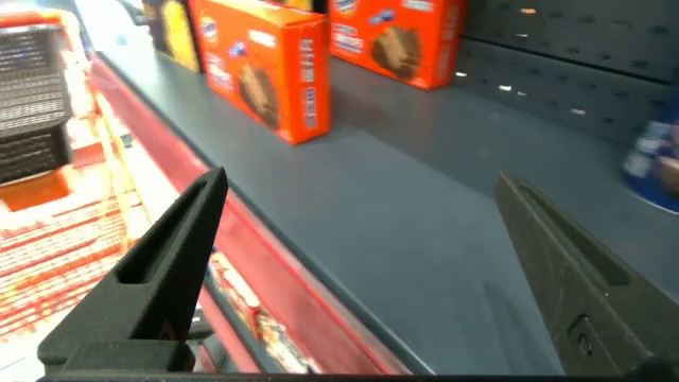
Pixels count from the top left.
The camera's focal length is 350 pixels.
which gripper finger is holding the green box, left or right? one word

neither

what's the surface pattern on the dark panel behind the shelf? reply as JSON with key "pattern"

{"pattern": "rows of small holes"}

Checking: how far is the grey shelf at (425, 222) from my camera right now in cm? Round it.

26 centimetres.

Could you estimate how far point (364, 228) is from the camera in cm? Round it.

25 centimetres.

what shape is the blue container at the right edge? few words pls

round, like a can

